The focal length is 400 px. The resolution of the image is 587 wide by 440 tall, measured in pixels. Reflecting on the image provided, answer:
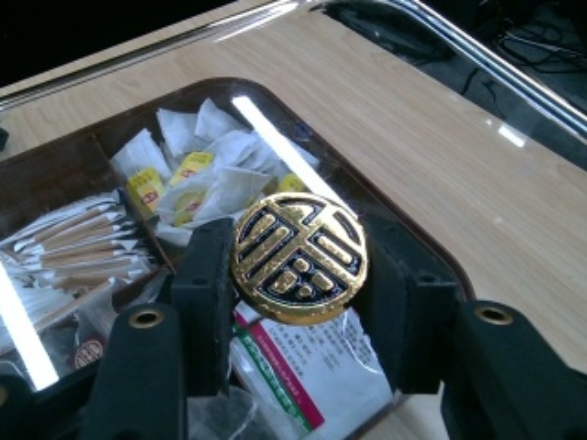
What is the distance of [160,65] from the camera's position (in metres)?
0.420

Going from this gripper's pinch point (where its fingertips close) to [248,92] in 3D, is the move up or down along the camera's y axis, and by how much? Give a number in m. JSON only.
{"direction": "up", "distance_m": 0.105}

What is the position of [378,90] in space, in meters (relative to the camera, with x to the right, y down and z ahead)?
(0.084, -0.129, 0.405)

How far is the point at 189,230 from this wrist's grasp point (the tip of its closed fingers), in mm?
142

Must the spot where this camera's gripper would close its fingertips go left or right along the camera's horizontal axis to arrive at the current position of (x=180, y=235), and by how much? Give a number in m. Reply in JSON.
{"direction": "left", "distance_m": 0.068}

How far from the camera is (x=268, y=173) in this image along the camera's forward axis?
271 millimetres

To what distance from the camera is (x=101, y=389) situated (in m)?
0.050

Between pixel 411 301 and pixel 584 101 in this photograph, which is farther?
pixel 584 101

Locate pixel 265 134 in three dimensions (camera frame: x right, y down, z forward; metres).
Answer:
(-0.021, -0.062, 0.288)

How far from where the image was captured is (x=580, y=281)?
0.949 ft

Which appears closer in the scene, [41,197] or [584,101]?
[41,197]

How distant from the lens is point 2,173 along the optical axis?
0.811ft

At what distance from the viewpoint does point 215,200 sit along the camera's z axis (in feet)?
0.838

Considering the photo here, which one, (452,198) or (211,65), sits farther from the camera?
(211,65)

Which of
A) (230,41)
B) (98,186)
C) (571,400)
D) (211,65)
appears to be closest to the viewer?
(571,400)

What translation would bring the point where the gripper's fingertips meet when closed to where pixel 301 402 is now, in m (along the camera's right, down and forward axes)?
(0.004, 0.079, 0.074)

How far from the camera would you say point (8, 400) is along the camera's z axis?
51mm

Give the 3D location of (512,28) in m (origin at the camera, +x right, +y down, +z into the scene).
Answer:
(0.885, -0.780, 1.689)

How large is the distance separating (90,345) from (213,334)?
0.149m

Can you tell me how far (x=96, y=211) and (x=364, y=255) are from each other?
222 millimetres

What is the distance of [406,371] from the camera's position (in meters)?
0.075

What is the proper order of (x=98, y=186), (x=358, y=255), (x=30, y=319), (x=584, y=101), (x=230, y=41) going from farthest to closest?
(x=584, y=101)
(x=230, y=41)
(x=98, y=186)
(x=30, y=319)
(x=358, y=255)

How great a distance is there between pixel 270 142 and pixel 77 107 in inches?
8.89

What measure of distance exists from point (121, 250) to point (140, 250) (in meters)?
0.012

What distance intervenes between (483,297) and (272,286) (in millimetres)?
244

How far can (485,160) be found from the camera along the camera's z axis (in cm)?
35.4

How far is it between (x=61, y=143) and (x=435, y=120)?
0.318m
